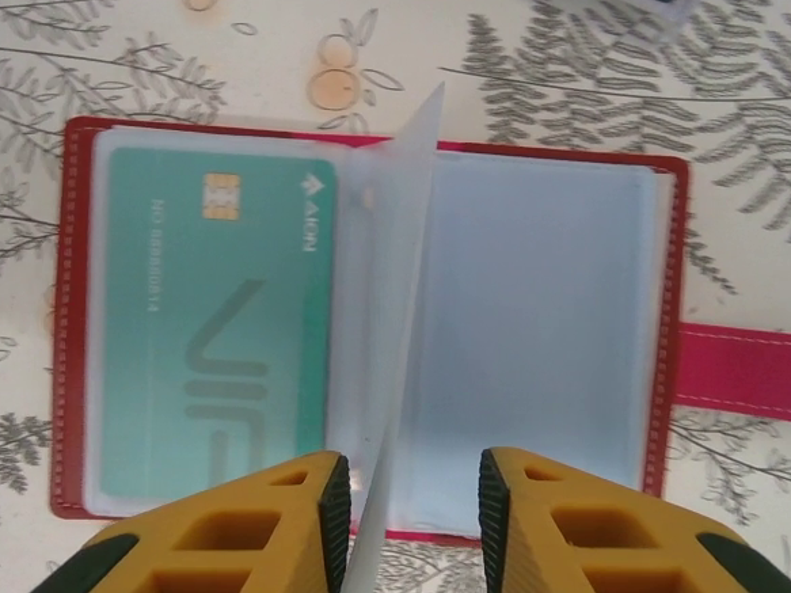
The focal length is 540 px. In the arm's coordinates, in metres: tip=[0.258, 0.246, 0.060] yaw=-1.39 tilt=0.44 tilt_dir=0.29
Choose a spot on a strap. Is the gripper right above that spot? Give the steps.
Strap: at (764, 372)
Going straight down, the gripper lands at: (424, 409)
Error right in the image ~ 0.088 m
Error up in the image ~ 0.009 m
Image right, in the arm's axes = (cos(yaw), sin(yaw)) = (cos(-1.39), sin(-1.39)) = (0.180, -0.984)
Image up, in the arm's axes = (-sin(yaw), cos(yaw)) = (0.984, 0.180)
Move = error right * image right + error up * image up = 0.088 * (0.180, -0.984) + 0.009 * (0.984, 0.180) = (0.025, -0.085) m
Target = tip + move = (0.258, 0.246) + (0.025, -0.085) = (0.283, 0.161) m
Length of the move = sqrt(0.025**2 + (-0.085)**2) = 0.089 m
Lined up (within 0.02 m)? 0.089 >= 0.02, so no
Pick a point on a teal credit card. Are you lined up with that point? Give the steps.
Teal credit card: at (223, 339)
Going straight down, the gripper lands at: (424, 409)
Error right in the image ~ -0.049 m
Error up in the image ~ 0.019 m
Image right, in the arm's axes = (cos(yaw), sin(yaw)) = (cos(-1.39), sin(-1.39)) = (0.180, -0.984)
Image up, in the arm's axes = (-sin(yaw), cos(yaw)) = (0.984, 0.180)
Move = error right * image right + error up * image up = -0.049 * (0.180, -0.984) + 0.019 * (0.984, 0.180) = (0.010, 0.052) m
Target = tip + move = (0.258, 0.246) + (0.010, 0.052) = (0.268, 0.298) m
Length of the move = sqrt(0.010**2 + 0.052**2) = 0.053 m
Lined up (within 0.02 m)? 0.053 >= 0.02, so no
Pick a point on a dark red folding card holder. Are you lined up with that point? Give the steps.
Dark red folding card holder: at (533, 352)
Going straight down, the gripper lands at: (424, 409)
Error right in the image ~ 0.028 m
Error up in the image ~ 0.015 m
Image right, in the arm's axes = (cos(yaw), sin(yaw)) = (cos(-1.39), sin(-1.39)) = (0.180, -0.984)
Image up, in the arm's axes = (-sin(yaw), cos(yaw)) = (0.984, 0.180)
Move = error right * image right + error up * image up = 0.028 * (0.180, -0.984) + 0.015 * (0.984, 0.180) = (0.020, -0.025) m
Target = tip + move = (0.258, 0.246) + (0.020, -0.025) = (0.278, 0.221) m
Length of the move = sqrt(0.020**2 + (-0.025)**2) = 0.032 m
Lined up (within 0.02 m)? 0.032 >= 0.02, so no
